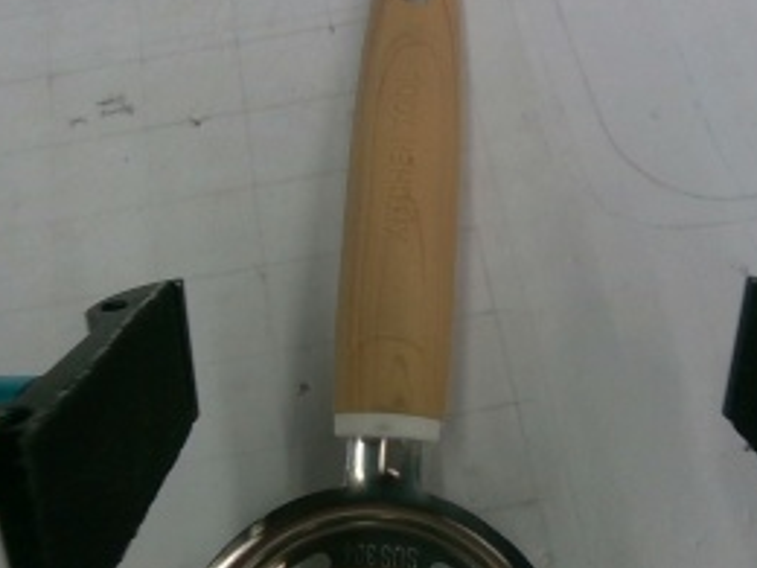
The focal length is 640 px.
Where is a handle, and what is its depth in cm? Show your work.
Location: (403, 228)
Edge pixels: (348, 184), (458, 191)
Size in the image = √((458 − 348)² + (191 − 184)²) = 110 px
Actual size ≈ 2.2 cm
Depth = focal length × actual size ÷ size in the image = 640 × 2.2 ÷ 110 = 12.8 cm
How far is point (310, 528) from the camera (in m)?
0.11
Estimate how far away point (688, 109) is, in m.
0.15
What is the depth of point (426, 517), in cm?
11.3
